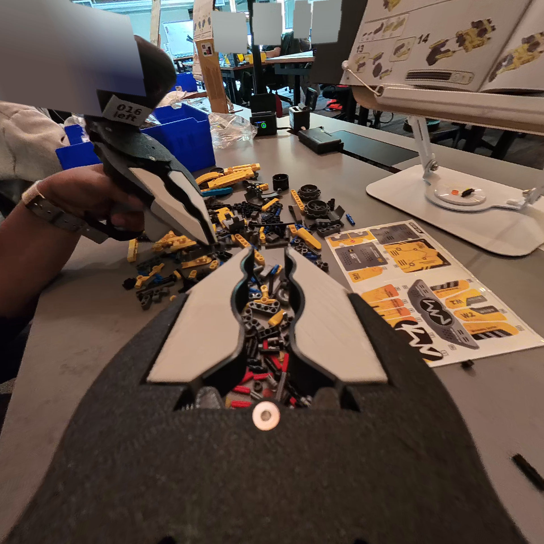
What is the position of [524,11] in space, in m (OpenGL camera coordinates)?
(0.202, 0.208, -0.182)

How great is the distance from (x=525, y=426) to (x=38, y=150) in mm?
1096

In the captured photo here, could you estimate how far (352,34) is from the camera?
30.8 centimetres

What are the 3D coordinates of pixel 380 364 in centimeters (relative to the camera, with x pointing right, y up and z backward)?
(3.2, -2.8, -6.8)

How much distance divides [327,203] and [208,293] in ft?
1.081

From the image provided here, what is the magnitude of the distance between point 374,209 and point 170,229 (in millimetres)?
290

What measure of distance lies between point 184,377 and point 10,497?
0.211m

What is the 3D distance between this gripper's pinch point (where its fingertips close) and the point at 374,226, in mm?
226

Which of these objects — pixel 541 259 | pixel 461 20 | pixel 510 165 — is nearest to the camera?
pixel 461 20

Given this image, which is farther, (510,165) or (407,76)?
(510,165)

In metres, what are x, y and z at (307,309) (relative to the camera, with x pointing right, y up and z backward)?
(0.014, -0.014, -0.088)

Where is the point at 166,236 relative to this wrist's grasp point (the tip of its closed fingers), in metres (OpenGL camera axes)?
(-0.159, 0.039, -0.190)

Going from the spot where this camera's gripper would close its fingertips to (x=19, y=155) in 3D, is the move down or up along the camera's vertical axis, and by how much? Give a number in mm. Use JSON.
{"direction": "up", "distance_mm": 331}

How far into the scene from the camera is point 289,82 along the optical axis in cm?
328.7

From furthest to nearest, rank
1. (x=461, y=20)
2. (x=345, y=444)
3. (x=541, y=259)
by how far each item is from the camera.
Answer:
1. (x=541, y=259)
2. (x=461, y=20)
3. (x=345, y=444)

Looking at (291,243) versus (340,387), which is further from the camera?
(291,243)

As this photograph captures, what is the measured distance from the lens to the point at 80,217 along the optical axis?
10.85 inches

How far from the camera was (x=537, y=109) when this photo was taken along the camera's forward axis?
0.178 meters

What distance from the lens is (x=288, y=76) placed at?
320.0cm

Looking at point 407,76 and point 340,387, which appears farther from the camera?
point 407,76

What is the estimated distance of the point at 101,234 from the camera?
11.81 inches

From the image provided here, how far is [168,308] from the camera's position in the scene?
88mm

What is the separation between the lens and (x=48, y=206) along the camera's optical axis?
25.5cm

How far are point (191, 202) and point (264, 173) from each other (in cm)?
28.4

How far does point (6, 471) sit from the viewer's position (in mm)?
162

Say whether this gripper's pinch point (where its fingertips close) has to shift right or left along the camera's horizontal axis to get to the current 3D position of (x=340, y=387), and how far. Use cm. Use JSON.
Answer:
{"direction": "right", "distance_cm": 1.9}

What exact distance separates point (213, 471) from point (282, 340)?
164mm
